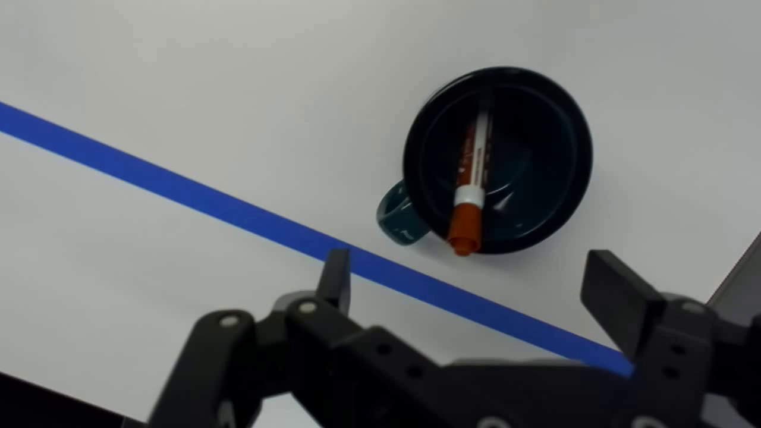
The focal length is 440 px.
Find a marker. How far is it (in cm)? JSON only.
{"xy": [464, 238], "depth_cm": 23.5}
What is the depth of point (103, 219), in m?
0.363
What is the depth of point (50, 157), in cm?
34.9
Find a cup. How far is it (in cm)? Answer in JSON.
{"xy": [540, 167], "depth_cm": 28.9}
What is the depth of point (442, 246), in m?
0.355
